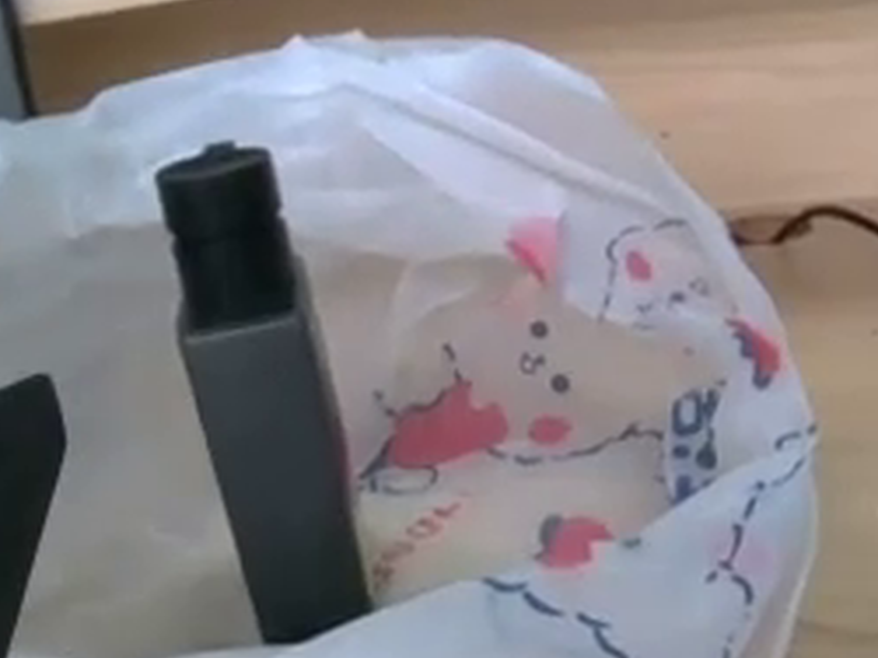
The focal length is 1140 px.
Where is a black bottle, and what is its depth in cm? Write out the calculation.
Location: (253, 362)
Edges: (198, 407), (327, 376)
Size in the image = sqrt((327 - 198)^2 + (407 - 376)^2) = 133 px
Physical size: about 3.4 cm
Depth = focal length * physical size / size in the image = 1140 * 3.4 / 133 = 29.1 cm
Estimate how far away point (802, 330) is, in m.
0.475
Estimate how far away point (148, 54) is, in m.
0.643
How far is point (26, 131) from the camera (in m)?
0.344
